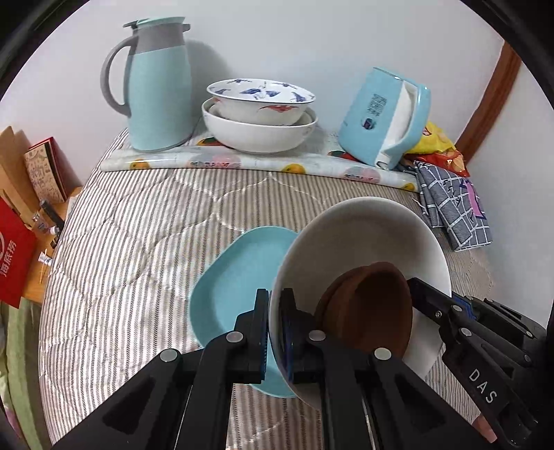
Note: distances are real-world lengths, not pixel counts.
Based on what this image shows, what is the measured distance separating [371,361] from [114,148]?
481 millimetres

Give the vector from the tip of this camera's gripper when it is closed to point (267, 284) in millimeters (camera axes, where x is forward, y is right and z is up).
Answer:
(82, -6, -9)

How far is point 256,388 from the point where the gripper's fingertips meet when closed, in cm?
8.5

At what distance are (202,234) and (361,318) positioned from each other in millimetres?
196

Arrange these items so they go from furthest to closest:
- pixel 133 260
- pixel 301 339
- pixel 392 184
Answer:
1. pixel 392 184
2. pixel 133 260
3. pixel 301 339

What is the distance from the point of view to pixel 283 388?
5.77 inches

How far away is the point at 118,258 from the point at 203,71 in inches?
14.81

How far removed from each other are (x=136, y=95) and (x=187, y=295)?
0.993 feet

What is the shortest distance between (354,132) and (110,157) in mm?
458

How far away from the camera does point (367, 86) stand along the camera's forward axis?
0.291 m

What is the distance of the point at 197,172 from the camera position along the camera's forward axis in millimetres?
298

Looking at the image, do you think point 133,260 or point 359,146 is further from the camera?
point 359,146

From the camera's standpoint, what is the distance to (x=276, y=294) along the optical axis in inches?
3.70

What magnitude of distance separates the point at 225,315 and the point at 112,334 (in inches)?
5.24

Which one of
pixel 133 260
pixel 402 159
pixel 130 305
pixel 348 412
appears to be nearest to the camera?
pixel 348 412

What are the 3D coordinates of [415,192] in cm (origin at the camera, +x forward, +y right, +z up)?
(37.0, 30.0, 10.3)

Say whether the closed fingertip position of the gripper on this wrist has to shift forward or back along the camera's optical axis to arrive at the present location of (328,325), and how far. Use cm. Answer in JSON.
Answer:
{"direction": "back", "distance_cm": 3.6}

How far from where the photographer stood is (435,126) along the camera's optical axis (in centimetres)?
37.3

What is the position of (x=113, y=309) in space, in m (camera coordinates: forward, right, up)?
(0.176, -0.176, -0.075)

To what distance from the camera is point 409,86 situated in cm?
22.6

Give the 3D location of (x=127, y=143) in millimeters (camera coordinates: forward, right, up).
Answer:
(314, -288, 192)

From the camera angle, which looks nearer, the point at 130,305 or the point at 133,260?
the point at 130,305

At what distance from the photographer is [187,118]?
1.003ft

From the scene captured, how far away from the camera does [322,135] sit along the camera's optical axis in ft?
1.392

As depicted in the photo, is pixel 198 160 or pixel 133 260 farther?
pixel 198 160

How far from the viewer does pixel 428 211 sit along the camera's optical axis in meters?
0.336

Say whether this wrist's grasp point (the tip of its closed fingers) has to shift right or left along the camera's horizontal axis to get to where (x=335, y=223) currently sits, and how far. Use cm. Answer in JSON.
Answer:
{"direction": "right", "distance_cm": 3.5}
